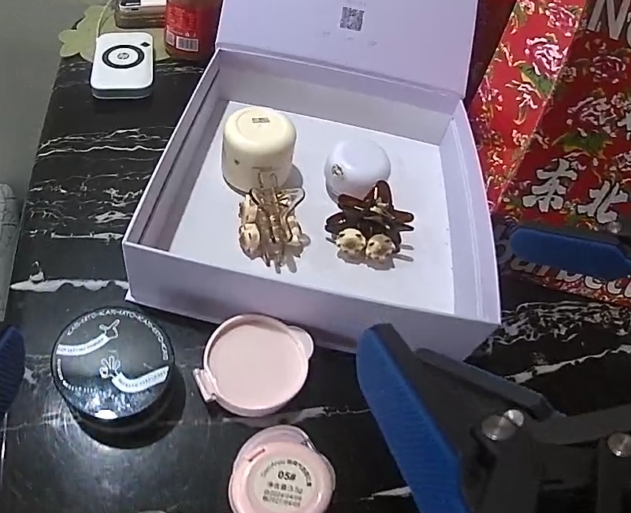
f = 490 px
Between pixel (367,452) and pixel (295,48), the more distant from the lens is pixel (295,48).
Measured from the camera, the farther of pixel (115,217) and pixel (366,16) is pixel (366,16).
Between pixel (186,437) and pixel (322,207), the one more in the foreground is pixel (186,437).
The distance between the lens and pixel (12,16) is 46.8 cm.
